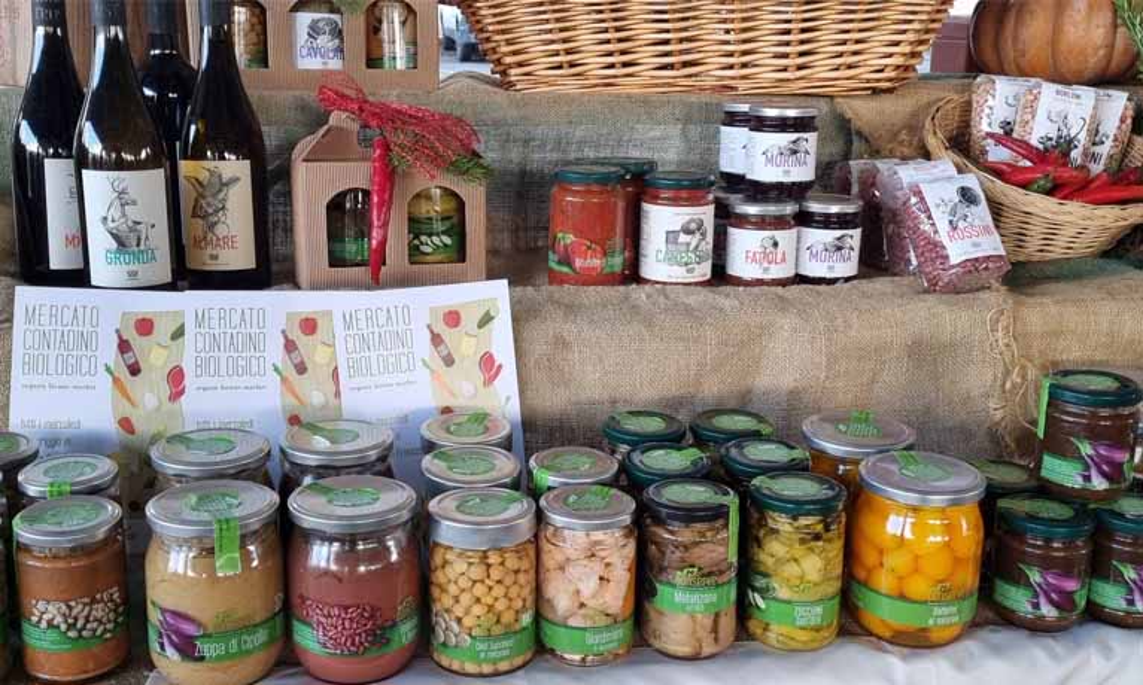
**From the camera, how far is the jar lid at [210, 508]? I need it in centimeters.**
127.0 cm.

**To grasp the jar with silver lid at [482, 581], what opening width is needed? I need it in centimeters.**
7.5 cm.

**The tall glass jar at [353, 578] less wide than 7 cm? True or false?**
False.

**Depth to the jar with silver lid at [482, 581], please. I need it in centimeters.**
129.4 cm.

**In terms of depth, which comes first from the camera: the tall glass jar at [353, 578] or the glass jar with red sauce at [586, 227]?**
The tall glass jar.

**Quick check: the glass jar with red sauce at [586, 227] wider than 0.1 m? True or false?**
False.

